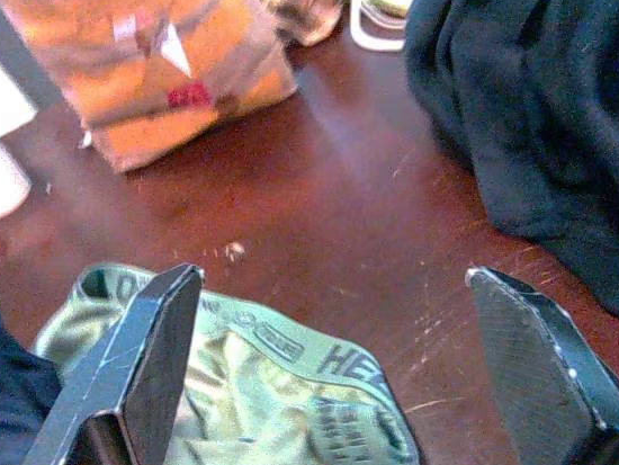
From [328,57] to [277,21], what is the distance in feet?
0.272

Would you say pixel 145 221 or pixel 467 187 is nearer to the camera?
pixel 467 187

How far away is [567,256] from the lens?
25.8 centimetres

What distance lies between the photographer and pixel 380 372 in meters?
0.245

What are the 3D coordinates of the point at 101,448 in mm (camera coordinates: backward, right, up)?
(-65, -29, -30)

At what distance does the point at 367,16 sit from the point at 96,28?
12.43 inches

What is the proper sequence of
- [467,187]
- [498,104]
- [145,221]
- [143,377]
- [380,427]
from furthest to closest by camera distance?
[145,221] > [467,187] > [498,104] > [380,427] > [143,377]

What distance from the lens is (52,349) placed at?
0.286 meters

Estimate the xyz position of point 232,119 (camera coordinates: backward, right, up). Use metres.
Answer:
(-0.471, -0.079, 0.116)

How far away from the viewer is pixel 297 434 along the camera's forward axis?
209 mm

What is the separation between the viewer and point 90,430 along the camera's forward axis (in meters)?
0.064

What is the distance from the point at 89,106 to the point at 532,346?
0.406 meters

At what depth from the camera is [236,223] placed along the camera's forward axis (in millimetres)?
368

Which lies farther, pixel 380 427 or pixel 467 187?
pixel 467 187

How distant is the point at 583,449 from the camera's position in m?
0.067

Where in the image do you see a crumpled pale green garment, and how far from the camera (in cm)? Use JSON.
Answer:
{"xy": [274, 400], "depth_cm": 25.0}

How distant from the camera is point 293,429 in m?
0.211

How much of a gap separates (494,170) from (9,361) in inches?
10.95
